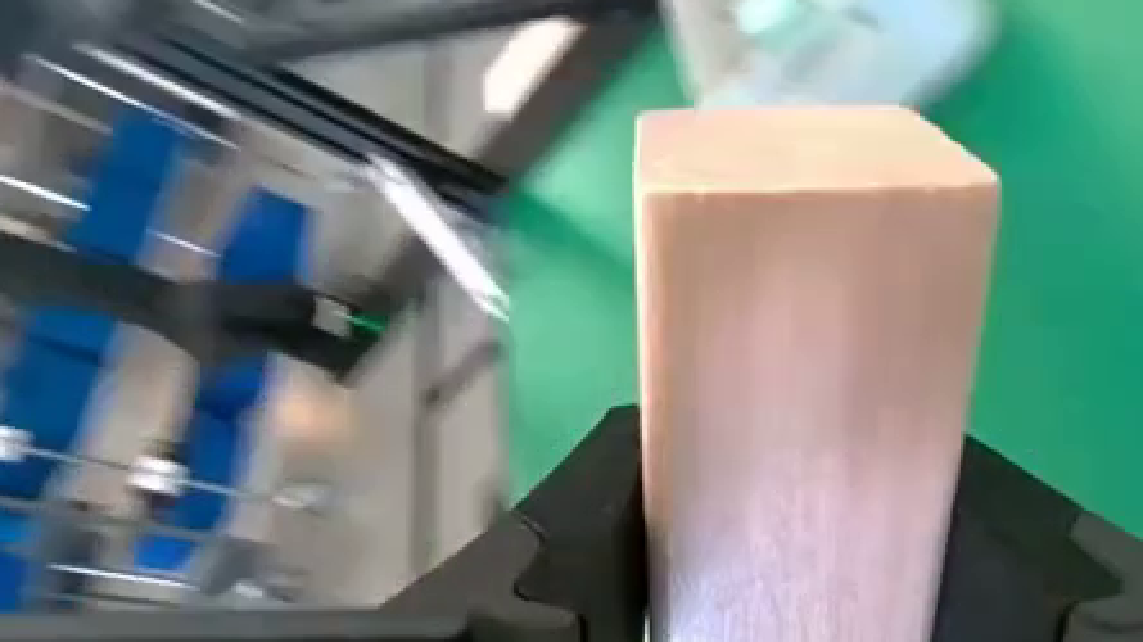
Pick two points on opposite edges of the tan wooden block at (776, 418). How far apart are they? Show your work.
Real size ≈ 3.0 cm
Edges: (643, 421), (964, 414)
Apparent size = √((964 - 643)² + (421 - 414)²) = 321 px
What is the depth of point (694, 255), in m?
0.070
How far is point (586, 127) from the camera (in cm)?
61.0
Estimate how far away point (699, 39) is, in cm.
44.8
